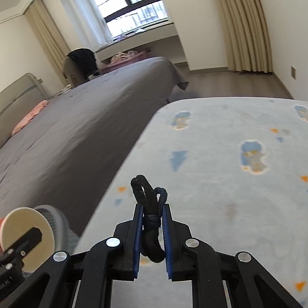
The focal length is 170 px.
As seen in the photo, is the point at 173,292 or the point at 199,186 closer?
the point at 173,292

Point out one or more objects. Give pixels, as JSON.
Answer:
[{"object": "black looped cord", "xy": [150, 217]}]

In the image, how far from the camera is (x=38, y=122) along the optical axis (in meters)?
1.246

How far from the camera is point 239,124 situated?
0.348 metres

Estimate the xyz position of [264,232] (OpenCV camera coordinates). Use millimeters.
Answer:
(149, 101, 174)

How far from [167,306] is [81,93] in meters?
1.366

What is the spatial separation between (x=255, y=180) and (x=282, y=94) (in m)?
1.445

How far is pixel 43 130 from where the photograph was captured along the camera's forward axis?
861mm

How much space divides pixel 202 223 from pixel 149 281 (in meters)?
0.110

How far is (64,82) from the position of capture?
261.8 centimetres

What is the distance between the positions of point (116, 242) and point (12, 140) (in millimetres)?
2054

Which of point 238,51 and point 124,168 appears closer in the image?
point 124,168

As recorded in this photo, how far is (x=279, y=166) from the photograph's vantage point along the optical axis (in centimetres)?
23.6

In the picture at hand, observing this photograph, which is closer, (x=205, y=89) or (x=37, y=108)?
(x=205, y=89)

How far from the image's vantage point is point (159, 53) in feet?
7.937

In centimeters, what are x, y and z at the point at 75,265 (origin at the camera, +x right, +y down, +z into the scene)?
(-3.7, 5.1, 6.0)

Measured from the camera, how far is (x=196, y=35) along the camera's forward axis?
163.1 cm

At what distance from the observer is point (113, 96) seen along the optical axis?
783 mm
